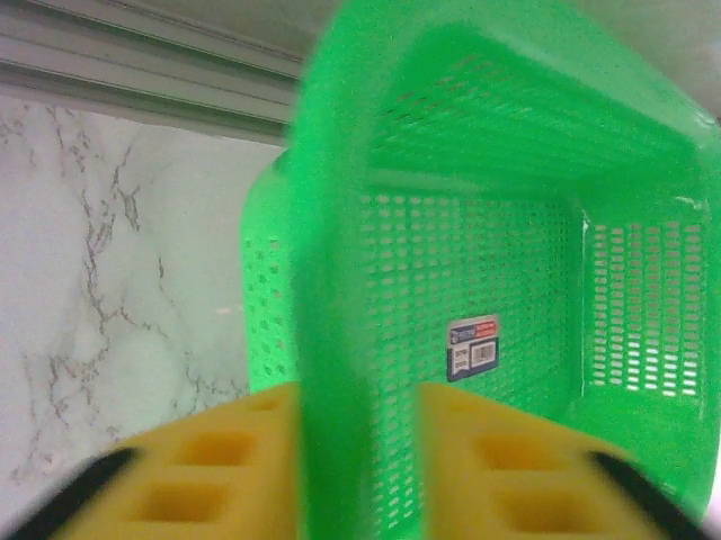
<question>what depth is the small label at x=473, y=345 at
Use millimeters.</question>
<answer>272mm</answer>
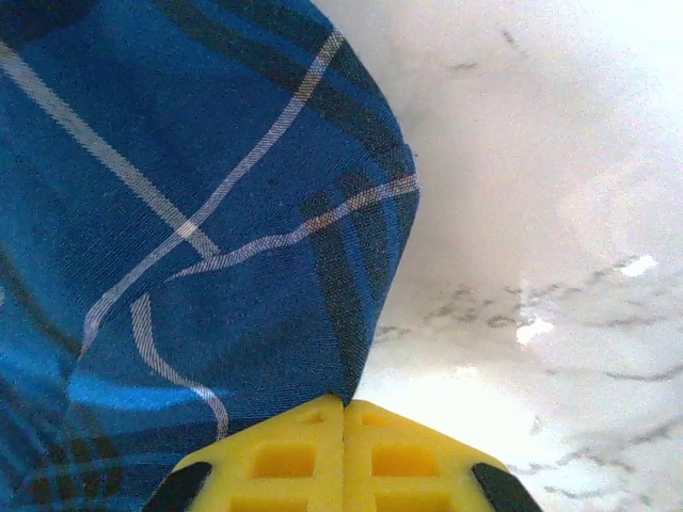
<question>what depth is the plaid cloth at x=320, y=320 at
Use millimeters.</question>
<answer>108mm</answer>
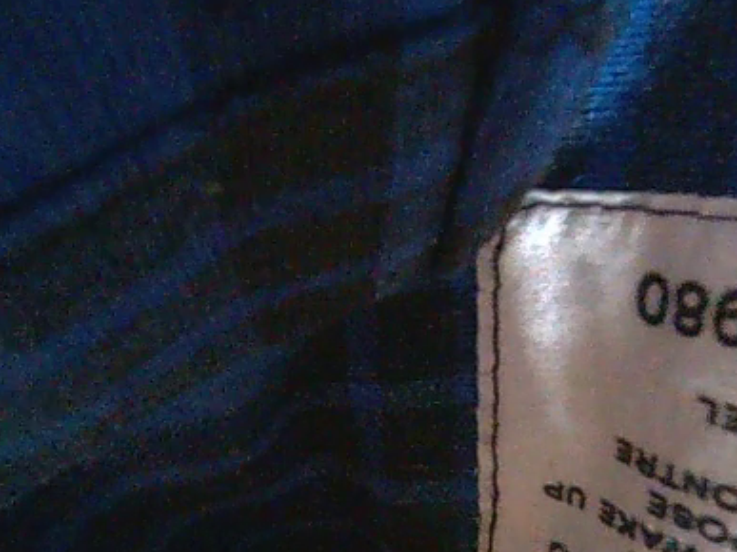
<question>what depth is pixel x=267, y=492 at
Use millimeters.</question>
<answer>83mm</answer>
